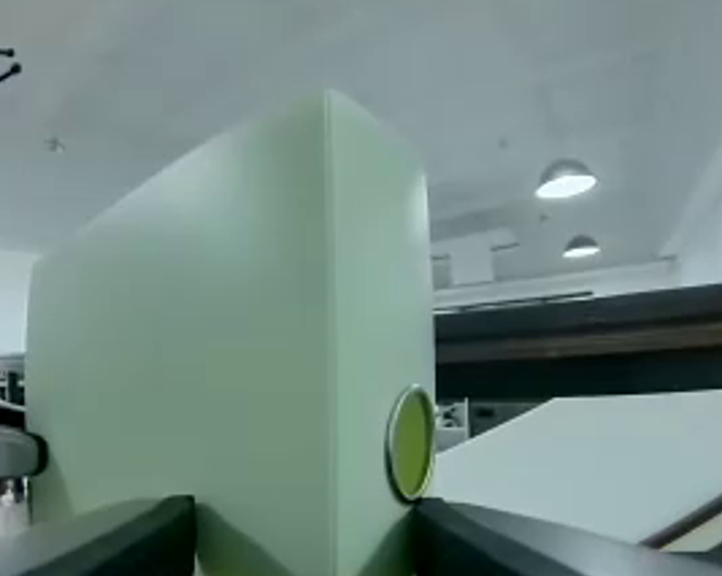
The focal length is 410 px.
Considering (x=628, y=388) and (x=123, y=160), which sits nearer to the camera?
(x=628, y=388)

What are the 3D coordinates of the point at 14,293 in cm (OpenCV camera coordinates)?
(-483.0, 3.4, 452.3)

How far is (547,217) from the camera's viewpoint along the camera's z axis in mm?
6421

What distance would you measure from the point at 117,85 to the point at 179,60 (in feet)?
2.339

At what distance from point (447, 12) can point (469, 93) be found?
1.134m

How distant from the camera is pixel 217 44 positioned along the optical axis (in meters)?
3.061

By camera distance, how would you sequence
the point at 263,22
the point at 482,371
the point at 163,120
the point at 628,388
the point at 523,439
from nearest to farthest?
the point at 628,388 → the point at 482,371 → the point at 523,439 → the point at 263,22 → the point at 163,120

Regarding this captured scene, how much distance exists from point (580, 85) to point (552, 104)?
0.372m

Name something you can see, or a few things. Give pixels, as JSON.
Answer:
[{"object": "small round sticker", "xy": [409, 444]}, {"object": "slab", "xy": [252, 534]}]

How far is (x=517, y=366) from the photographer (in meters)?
0.339

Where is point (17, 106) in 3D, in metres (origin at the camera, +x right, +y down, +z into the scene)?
(-3.357, -1.894, 3.051)

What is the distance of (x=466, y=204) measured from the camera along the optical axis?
259.12 inches

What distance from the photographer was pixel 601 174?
18.069ft

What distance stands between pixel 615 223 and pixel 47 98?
755.6 centimetres

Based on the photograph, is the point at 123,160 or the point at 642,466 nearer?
the point at 642,466

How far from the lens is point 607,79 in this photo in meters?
3.742

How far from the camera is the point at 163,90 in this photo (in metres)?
3.463

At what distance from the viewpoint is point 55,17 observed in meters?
2.308
